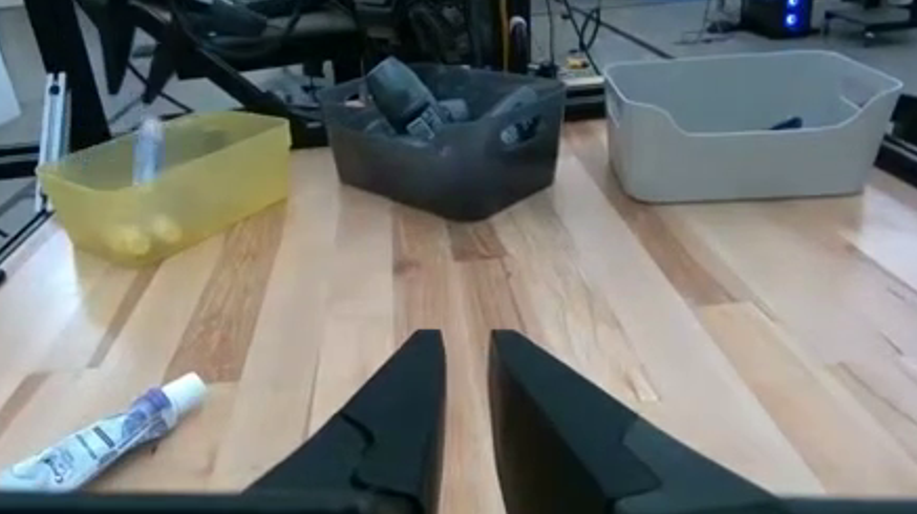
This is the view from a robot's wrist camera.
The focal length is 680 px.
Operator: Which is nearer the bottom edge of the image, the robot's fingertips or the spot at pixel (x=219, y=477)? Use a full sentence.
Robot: The spot at pixel (x=219, y=477) is nearer the bottom of the image than the robot's fingertips.
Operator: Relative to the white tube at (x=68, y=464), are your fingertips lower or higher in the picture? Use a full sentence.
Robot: The fingertips are higher in the picture.
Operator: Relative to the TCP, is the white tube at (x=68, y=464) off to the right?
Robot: no
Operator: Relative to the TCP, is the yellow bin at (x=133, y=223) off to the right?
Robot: no
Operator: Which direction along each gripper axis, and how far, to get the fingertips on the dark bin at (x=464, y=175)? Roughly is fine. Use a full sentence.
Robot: The hand-frame displacement from the fingertips to the dark bin at (x=464, y=175) is 1 in to the right, 3 in down and 16 in forward.
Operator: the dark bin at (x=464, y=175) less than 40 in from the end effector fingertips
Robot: yes
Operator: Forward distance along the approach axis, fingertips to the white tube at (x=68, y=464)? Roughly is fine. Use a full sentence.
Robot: The white tube at (x=68, y=464) lies ahead of the gripper tips, along the gripper axis, by 6 in.
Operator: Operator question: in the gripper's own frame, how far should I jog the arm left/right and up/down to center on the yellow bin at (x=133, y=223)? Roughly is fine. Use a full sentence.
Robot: Aligning the claw with the yellow bin at (x=133, y=223) in the gripper's frame takes 8 in to the left and 4 in down.
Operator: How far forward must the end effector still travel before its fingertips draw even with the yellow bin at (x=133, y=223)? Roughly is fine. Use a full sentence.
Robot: For the fingertips to be even with the yellow bin at (x=133, y=223), the arm must advance 15 in.
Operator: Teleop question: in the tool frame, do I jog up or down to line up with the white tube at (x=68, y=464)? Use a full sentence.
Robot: In the end effector's frame, the vertical direction toward the white tube at (x=68, y=464) is down.
